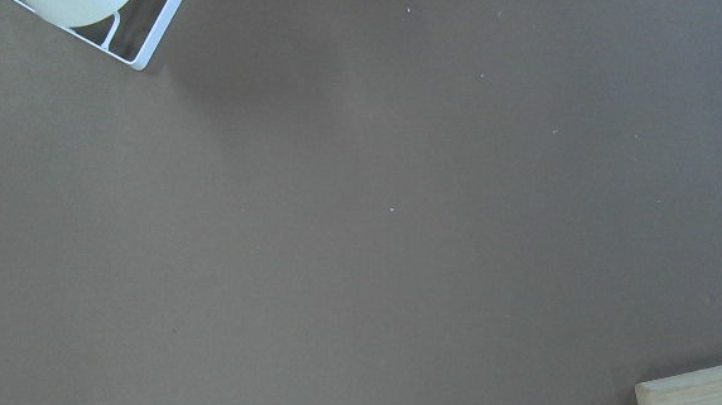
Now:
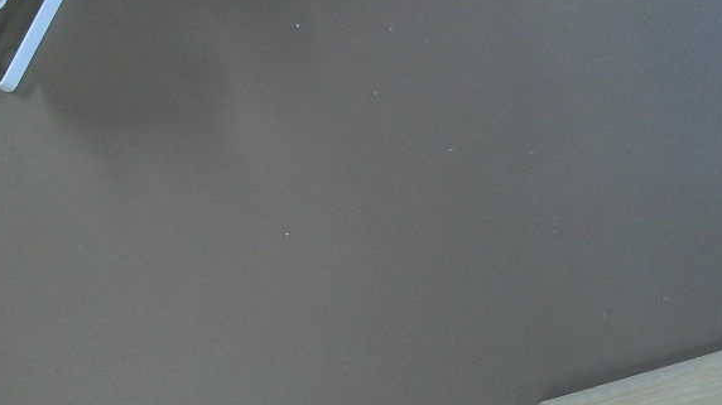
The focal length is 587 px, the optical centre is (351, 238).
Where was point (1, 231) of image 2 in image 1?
[128, 198]
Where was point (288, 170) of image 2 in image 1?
[395, 149]
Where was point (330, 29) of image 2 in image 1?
[440, 14]
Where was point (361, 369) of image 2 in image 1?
[460, 341]
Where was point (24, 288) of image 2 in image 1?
[147, 251]
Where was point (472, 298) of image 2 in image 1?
[573, 278]
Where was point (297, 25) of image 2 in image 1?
[408, 10]
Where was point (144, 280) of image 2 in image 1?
[257, 248]
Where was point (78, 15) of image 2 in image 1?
[204, 0]
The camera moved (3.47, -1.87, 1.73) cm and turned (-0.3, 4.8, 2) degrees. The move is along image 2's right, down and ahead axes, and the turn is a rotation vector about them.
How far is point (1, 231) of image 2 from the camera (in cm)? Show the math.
Match in image 1: (128, 198)
Lens distortion: small
Corrected for the turn = (128, 198) rotated by (0.3, -4.8, -2) degrees = (68, 202)
Parallax in x = 68 - 1 = 67 px
Pixels from centre = 68 - 351 = -283 px
Depth = (focal length * move right - pixels from centre * move ahead) / parallax = (587 * 3.47 - (-283) * 1.73) / 67 = (2036.89 - (-489.59)) / 67 = 2526.48 / 67 = 37.7 cm
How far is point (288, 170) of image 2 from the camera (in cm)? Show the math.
Match in image 1: (395, 149)
Lens distortion: small
Corrected for the turn = (395, 149) rotated by (0.3, -4.8, -2) degrees = (343, 145)
Parallax in x = 343 - 288 = 55 px
Pixels from centre = 343 - 351 = -8 px
Depth = (focal length * move right - pixels from centre * move ahead) / parallax = (587 * 3.47 - (-8) * 1.73) / 55 = (2036.89 - (-13.84)) / 55 = 2050.73 / 55 = 37.3 cm
